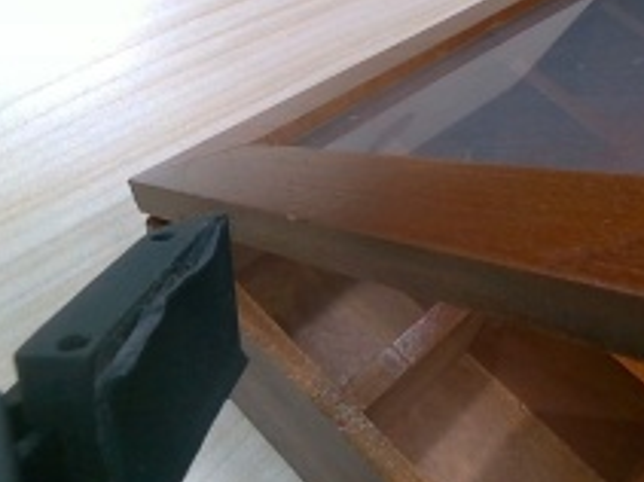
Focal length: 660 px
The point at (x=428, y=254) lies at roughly 9 cm from the camera.
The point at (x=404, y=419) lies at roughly 19 cm from the camera.
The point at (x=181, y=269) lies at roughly 8 cm from the camera.
